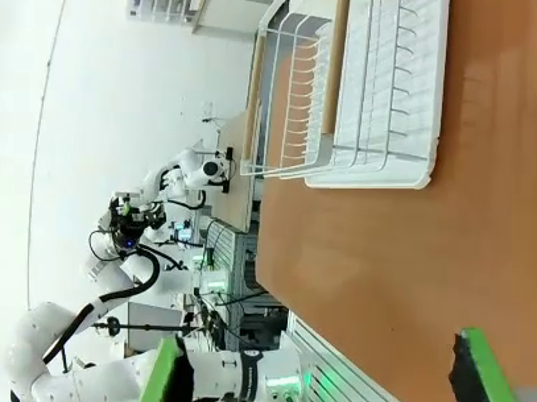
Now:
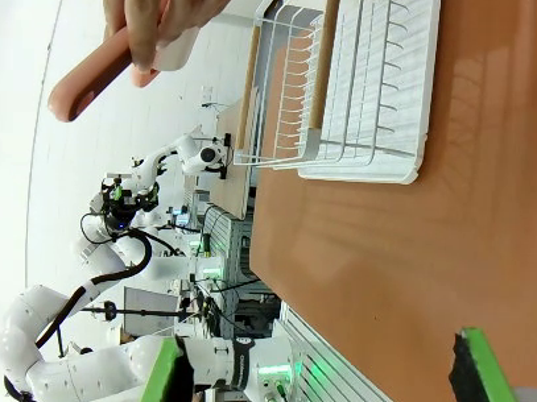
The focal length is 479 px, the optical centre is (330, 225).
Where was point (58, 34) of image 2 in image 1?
[58, 50]
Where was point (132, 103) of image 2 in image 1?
[133, 120]
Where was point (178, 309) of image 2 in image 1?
[182, 323]
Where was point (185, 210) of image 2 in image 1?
[187, 224]
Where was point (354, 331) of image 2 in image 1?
[367, 339]
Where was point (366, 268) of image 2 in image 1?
[378, 275]
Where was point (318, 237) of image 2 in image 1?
[327, 246]
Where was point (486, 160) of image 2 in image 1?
[500, 161]
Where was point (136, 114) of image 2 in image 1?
[137, 129]
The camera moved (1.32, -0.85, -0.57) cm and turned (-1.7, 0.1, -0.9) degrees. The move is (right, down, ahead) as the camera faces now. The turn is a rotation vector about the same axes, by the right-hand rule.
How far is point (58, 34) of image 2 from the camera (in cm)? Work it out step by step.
In image 1: (58, 50)
Lens distortion: too large to triangulate
Depth ≈ 454.8 cm
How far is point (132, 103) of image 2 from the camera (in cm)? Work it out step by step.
In image 1: (133, 120)
Lens distortion: too large to triangulate
Depth ≈ 497.1 cm
